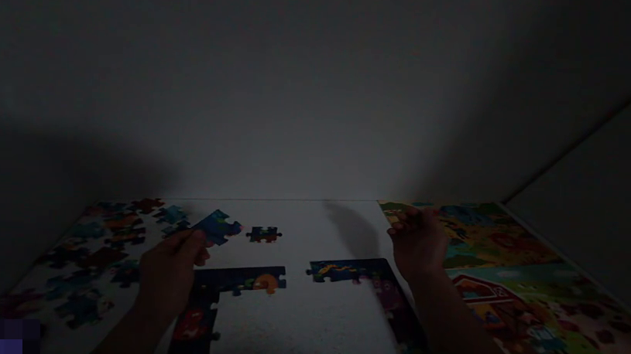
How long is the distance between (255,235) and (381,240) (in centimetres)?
23.0

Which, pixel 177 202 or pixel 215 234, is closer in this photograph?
pixel 215 234

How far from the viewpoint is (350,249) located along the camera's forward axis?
395 millimetres

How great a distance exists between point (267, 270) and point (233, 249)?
7.6 centimetres

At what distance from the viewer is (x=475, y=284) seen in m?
0.35

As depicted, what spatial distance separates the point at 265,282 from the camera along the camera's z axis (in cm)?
31.9

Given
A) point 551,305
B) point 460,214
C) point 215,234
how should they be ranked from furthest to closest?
point 460,214 → point 551,305 → point 215,234

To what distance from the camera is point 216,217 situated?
11.78 inches

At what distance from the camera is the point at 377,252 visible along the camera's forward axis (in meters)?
0.40

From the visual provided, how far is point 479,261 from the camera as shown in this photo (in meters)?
0.40

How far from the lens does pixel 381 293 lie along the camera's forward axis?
0.32 metres

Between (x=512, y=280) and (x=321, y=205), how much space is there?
1.275 feet

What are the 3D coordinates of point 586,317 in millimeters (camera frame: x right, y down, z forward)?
(417, 283, 314)

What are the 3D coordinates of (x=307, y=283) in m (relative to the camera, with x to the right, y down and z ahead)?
(-0.012, 0.210, 0.324)

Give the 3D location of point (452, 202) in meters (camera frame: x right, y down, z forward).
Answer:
(0.320, 0.082, 0.560)

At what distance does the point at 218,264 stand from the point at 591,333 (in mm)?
565

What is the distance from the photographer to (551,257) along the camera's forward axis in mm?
439

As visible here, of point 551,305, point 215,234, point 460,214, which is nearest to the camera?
point 215,234

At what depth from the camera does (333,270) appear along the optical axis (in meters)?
0.35

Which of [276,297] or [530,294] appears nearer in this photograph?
[276,297]

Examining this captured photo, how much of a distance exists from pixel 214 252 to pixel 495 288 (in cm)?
46.2

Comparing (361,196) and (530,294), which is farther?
(361,196)

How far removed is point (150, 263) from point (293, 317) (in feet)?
0.64
